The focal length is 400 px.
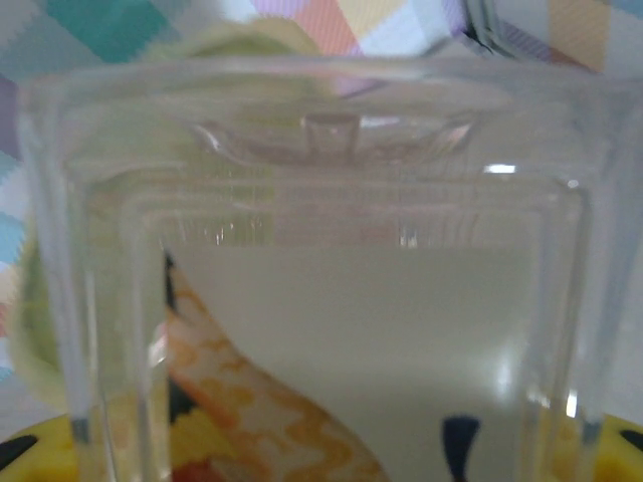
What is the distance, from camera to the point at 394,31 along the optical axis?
557 millimetres

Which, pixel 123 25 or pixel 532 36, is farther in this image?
pixel 532 36

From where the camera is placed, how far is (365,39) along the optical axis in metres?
0.550

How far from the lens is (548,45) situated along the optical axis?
0.499 metres

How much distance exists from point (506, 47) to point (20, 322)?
656 mm

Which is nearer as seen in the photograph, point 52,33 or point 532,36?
point 52,33

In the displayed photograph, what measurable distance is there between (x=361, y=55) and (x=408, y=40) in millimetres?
77

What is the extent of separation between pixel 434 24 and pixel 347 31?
0.460 ft

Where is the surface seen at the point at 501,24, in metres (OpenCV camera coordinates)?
(0.263, -0.310, 0.555)

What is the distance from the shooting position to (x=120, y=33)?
44.0 cm

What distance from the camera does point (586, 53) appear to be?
1.473 feet

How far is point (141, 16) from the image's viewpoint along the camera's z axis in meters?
0.435

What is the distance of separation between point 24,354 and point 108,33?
0.358 metres

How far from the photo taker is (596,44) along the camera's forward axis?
1.399 feet

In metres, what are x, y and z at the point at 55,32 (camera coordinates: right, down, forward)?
(-0.279, -0.225, 0.418)

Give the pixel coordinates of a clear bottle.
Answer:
[322, 302]

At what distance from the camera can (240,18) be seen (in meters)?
0.474
